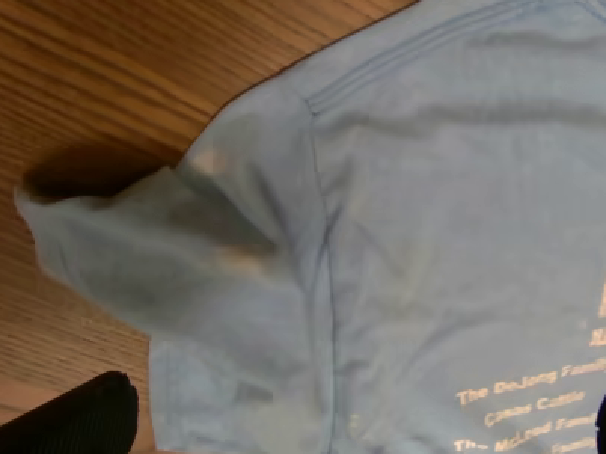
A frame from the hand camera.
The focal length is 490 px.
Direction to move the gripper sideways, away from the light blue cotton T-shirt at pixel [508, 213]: left.
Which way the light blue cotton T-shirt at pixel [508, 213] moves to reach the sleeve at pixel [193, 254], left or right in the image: left.
